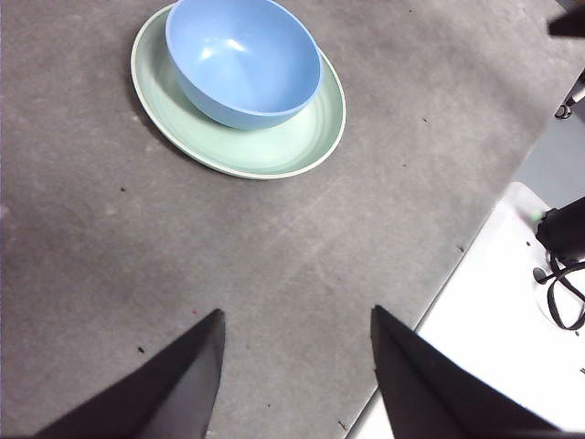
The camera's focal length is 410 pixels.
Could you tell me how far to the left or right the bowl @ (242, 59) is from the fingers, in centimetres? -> 5.7 cm left
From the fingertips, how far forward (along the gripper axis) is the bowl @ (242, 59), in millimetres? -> 338 mm
